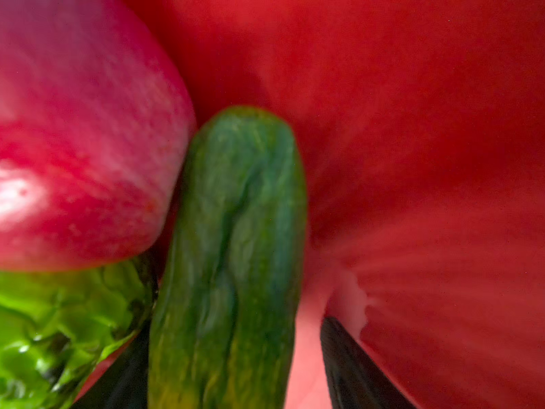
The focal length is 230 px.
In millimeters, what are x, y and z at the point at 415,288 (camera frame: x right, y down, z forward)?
(46, 26, 83)

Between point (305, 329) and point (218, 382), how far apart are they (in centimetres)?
5.4

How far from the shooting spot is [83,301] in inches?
2.41

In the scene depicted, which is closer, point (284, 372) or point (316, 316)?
point (284, 372)

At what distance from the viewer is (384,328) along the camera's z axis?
9.6 cm

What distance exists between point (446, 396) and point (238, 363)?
0.244 ft

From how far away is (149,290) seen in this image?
3.19 inches

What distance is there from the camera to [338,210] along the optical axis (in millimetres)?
85

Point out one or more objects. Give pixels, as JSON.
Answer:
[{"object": "dark green fruit", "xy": [234, 212]}, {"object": "red dish", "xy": [439, 141]}]

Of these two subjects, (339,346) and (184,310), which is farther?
(339,346)

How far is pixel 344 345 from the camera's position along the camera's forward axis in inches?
3.20

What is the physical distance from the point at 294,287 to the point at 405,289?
46 mm

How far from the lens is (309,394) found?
108 mm

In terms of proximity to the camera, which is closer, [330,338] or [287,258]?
[287,258]

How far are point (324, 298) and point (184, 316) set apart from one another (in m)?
0.062

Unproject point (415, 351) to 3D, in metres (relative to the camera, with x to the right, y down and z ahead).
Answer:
(0.050, 0.049, 0.089)

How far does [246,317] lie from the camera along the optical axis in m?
0.057

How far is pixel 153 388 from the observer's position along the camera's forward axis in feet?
0.194
